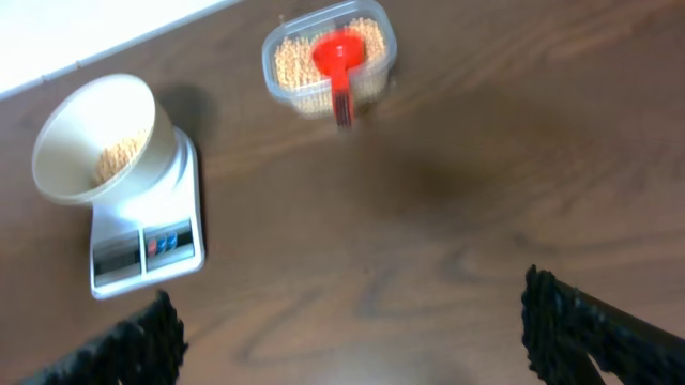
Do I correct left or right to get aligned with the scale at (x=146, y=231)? Confirmed: left.
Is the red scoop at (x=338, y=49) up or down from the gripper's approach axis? Move up.
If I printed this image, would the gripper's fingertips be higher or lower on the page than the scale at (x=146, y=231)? The gripper's fingertips are lower in the image.
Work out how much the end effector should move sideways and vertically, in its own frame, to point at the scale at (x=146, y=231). Shift 9.5 inches left and 6.0 inches down.
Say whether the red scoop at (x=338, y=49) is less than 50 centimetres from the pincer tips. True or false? True
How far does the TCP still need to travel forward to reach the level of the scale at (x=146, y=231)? I'd say 11.6 inches.
